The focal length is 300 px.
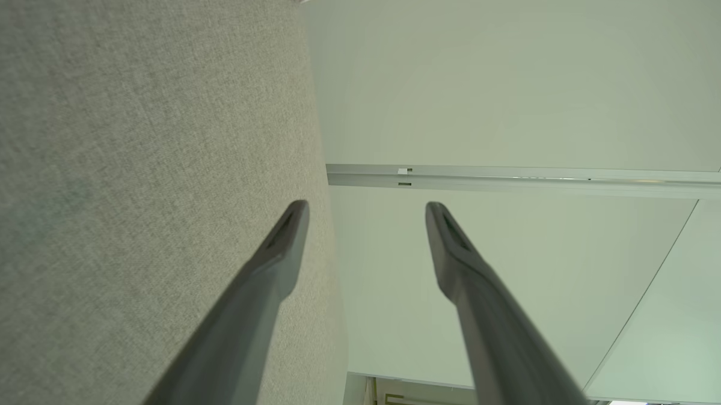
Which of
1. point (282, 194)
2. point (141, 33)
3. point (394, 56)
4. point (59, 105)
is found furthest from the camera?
point (394, 56)

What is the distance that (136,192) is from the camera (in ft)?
0.419

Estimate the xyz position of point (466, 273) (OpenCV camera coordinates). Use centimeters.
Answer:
(2.8, 1.9, 7.9)

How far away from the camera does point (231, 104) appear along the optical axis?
0.614ft

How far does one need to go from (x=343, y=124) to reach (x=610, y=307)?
0.940 meters

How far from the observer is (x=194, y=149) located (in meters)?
0.159

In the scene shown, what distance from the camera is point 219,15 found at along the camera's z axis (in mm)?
171

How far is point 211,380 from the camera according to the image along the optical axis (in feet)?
0.176

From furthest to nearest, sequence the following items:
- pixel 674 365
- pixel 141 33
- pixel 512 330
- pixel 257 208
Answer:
pixel 674 365, pixel 257 208, pixel 141 33, pixel 512 330

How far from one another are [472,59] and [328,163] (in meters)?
0.414

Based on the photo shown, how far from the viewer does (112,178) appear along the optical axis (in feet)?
0.383

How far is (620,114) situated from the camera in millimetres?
611

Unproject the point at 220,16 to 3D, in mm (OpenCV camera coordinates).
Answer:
(-86, -114, 172)

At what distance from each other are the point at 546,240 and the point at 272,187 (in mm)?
801

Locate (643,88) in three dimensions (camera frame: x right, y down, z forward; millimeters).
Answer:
(575, -232, 575)

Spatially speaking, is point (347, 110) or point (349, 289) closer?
point (347, 110)

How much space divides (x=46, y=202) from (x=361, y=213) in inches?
30.40

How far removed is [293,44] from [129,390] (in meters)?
0.290

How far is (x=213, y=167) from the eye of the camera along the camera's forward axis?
175mm

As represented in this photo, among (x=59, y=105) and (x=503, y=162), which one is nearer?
(x=59, y=105)

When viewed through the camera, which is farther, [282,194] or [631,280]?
[631,280]

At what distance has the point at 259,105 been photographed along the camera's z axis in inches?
8.73

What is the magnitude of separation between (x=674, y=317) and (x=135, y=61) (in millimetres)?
1299
